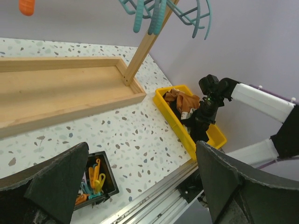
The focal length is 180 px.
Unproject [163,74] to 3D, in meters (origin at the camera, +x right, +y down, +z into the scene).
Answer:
(0.064, -0.231, 1.074)

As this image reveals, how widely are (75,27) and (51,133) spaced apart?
1.598 feet

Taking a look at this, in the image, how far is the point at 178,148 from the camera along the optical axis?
0.780m

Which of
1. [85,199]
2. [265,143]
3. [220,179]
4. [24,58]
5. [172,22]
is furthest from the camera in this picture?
[172,22]

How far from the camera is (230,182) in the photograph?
0.283 feet

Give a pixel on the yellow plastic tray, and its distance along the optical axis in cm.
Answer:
[216, 138], 93.4 cm

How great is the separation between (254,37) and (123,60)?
573mm

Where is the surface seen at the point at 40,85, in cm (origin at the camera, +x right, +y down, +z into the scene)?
(-37.3, -9.3, 60.3)

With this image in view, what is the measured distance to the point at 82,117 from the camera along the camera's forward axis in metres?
0.618

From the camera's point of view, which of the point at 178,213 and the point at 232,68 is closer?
the point at 178,213

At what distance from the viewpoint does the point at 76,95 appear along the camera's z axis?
2.150 ft

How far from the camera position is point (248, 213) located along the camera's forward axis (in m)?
0.071

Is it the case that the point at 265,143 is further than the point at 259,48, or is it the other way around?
the point at 259,48

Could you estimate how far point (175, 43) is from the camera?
1.003 metres

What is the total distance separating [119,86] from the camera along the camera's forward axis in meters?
0.804

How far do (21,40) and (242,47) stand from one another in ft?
2.916

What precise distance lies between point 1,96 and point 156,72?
2.391 feet

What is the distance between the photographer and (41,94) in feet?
1.921
